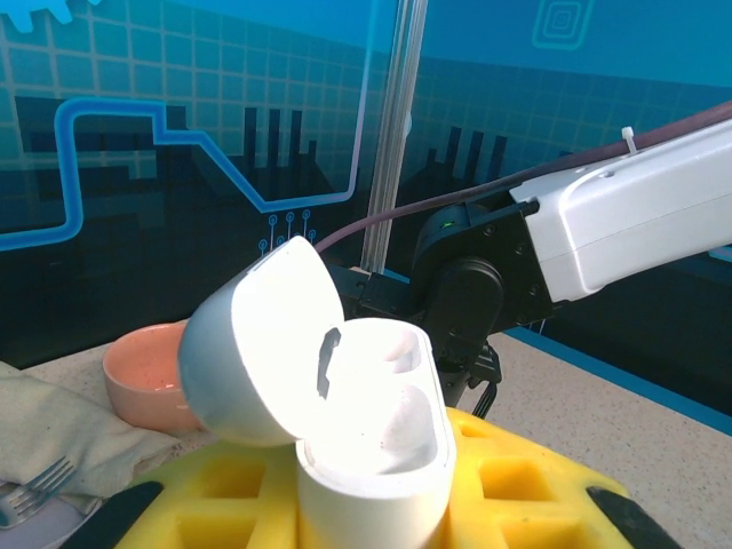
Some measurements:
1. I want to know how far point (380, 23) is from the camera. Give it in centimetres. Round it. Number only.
75
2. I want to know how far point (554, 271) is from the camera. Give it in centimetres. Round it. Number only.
21
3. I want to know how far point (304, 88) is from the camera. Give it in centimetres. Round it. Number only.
68
